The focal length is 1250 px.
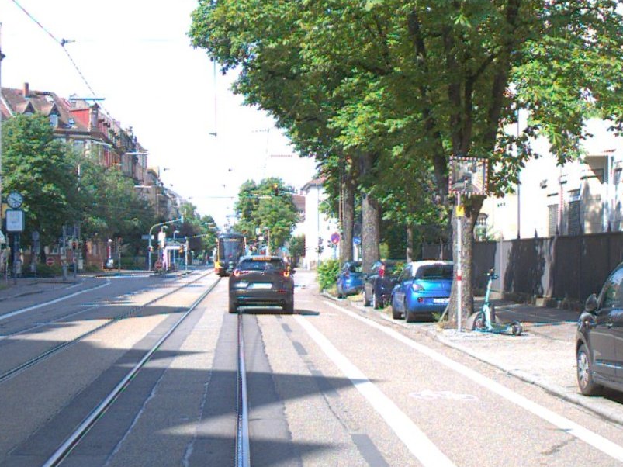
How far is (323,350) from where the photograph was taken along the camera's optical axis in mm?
21212

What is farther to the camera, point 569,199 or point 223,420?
point 569,199

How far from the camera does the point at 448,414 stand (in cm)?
1280

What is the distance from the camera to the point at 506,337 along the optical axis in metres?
24.6

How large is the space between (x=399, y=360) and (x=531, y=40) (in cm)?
838

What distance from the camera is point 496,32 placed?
25.0 metres

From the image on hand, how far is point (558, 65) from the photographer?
2404 cm

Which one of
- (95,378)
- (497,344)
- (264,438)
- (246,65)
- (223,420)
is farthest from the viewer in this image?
(246,65)

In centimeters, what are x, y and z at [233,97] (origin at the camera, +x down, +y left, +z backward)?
(-493, 295, -4772)

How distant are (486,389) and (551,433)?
3796mm

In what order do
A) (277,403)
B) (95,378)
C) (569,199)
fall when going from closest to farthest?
(277,403)
(95,378)
(569,199)

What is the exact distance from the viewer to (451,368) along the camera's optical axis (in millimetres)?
18315

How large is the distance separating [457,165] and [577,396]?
1139 cm

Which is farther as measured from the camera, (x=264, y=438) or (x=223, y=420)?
(x=223, y=420)

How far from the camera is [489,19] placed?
940 inches

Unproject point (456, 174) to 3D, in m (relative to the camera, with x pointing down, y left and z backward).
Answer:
(-1.15, -2.94, -25.52)

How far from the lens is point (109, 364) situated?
1777 centimetres

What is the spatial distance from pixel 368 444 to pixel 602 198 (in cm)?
4437

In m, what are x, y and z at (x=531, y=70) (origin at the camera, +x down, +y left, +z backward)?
(-2.93, -4.15, -23.66)

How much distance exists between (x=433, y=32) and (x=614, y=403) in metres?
15.8

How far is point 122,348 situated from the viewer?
21014 mm

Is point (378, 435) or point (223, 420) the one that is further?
point (223, 420)

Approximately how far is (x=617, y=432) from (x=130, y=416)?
464 cm
